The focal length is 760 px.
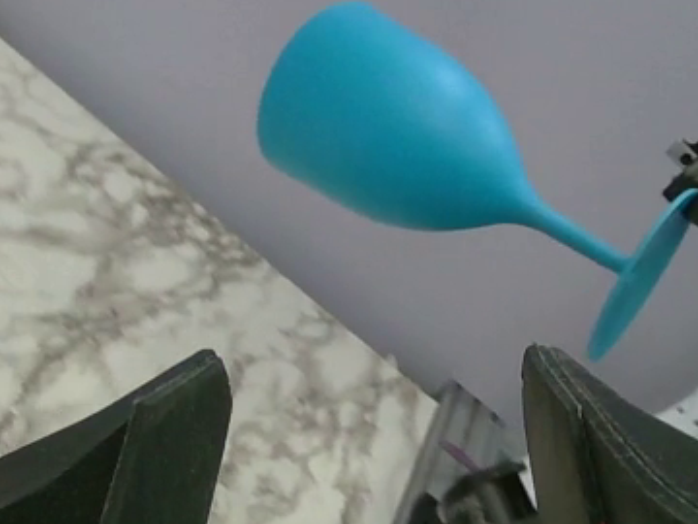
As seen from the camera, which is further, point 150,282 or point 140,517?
point 150,282

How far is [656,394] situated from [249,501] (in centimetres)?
49.0

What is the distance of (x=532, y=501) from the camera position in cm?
59.8

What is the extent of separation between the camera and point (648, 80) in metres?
0.737

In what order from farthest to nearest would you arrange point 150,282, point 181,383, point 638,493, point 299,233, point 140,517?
point 299,233
point 150,282
point 181,383
point 140,517
point 638,493

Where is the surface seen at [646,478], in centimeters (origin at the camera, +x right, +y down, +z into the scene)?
(3.2, 2.4, 8.0)

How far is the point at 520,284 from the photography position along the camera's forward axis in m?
0.863

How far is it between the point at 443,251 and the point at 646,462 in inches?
31.44

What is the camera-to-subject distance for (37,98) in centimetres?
86.5

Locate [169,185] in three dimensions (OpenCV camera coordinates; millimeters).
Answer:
(-205, -88, 896)

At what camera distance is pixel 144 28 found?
892 mm

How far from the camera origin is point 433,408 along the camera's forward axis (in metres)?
0.894

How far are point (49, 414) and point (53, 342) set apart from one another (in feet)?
0.237

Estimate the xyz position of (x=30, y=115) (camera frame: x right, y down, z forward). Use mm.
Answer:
(-337, -155, 833)

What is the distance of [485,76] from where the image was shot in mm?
788

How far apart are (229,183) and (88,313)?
295 millimetres

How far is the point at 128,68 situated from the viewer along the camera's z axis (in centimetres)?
91.7

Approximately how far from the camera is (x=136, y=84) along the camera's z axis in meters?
0.922

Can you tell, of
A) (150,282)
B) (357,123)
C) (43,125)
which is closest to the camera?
(357,123)

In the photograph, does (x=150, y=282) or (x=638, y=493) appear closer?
(x=638, y=493)

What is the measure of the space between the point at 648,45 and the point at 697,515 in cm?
74.8

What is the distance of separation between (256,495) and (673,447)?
1.967 ft

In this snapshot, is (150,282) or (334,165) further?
(150,282)
